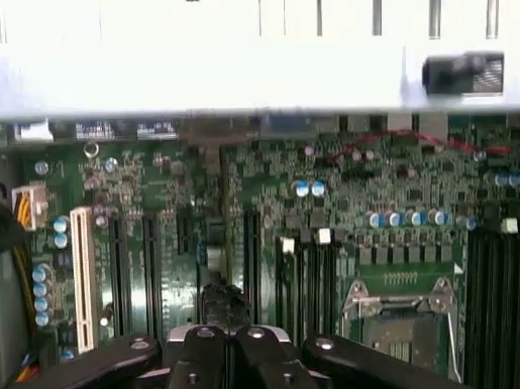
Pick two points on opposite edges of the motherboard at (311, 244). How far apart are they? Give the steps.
Real span ≈ 27.3 cm
Edge pixels: (31, 240), (466, 247)
Span in the image = √((466 - 31)² + (247 - 240)²) = 435 px
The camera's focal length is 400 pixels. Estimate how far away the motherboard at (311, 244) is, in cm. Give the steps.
Depth = focal length · real span / span in the image = 400 · 27.3 / 435 = 25.1 cm
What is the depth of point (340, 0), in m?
0.255
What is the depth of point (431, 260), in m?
0.244
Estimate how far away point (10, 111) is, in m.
0.088
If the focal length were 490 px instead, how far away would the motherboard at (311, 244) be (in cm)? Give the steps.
Depth = focal length · real span / span in the image = 490 · 27.3 / 435 = 30.8 cm
